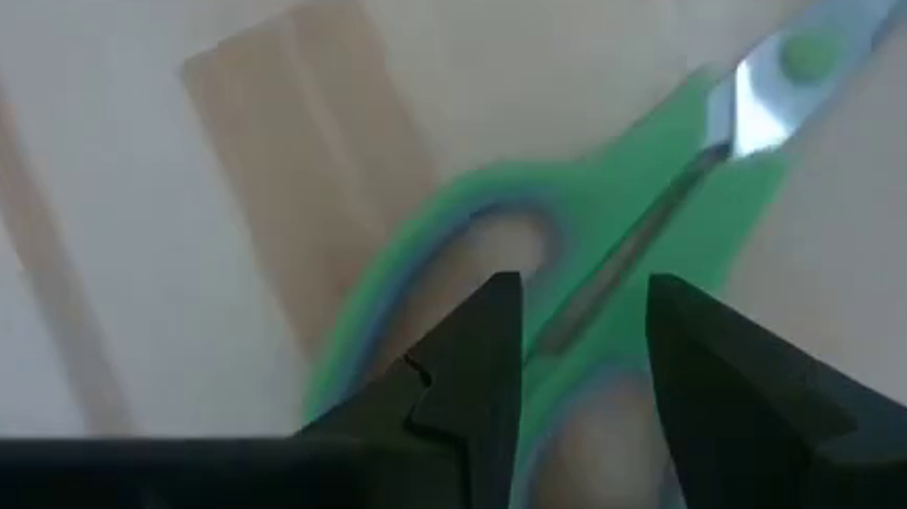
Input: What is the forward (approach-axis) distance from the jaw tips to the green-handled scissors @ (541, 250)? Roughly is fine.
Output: 2 centimeters
